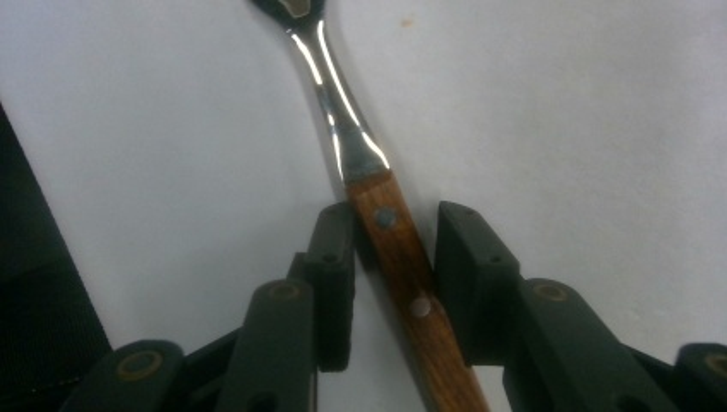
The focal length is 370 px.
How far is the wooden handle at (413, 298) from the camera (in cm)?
9.0
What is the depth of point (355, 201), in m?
0.09
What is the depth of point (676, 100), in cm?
11.0
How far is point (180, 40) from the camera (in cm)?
9.7
